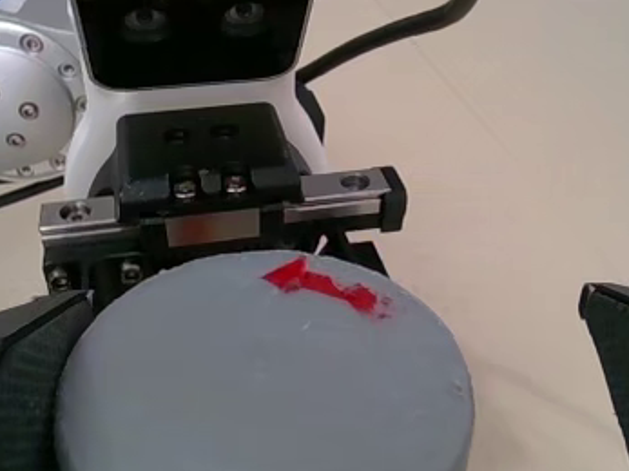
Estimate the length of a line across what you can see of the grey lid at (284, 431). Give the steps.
Real size ≈ 4.3 cm
Opposite edges: (58, 431), (470, 431)
Size in the image = 470 − 58 = 412 px
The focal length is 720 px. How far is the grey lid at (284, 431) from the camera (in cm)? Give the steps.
Distance = focal length × real size ÷ size in the image = 720 × 4.3 ÷ 412 = 7.5 cm
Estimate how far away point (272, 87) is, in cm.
15.2
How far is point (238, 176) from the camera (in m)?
0.136
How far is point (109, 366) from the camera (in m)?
0.078
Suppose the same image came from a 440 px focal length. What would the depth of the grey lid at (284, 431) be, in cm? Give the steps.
Distance = focal length × real size ÷ size in the image = 440 × 4.3 ÷ 412 = 4.6 cm
